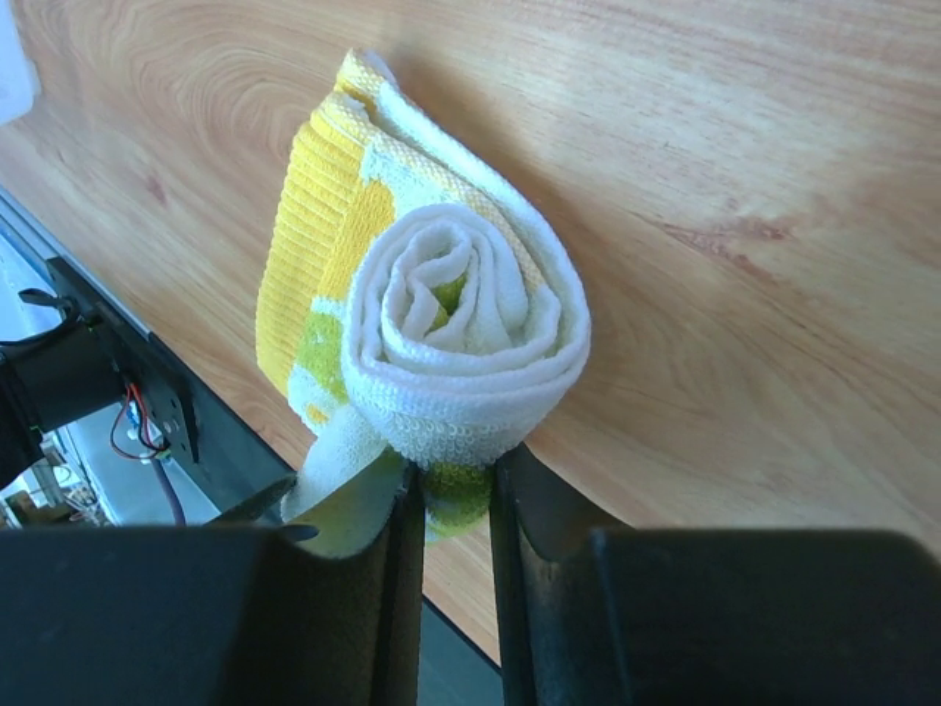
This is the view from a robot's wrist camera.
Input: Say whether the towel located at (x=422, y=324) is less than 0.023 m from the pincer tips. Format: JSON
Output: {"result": false}
